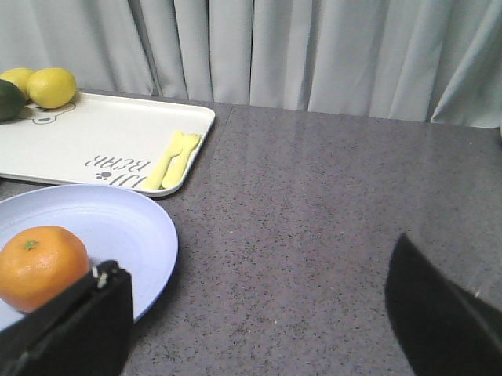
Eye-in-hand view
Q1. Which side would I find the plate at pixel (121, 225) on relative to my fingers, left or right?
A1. Left

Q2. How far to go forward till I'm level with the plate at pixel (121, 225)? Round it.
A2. ~11 in

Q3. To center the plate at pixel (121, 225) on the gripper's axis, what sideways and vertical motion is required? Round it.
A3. Left 6 in; down 5 in

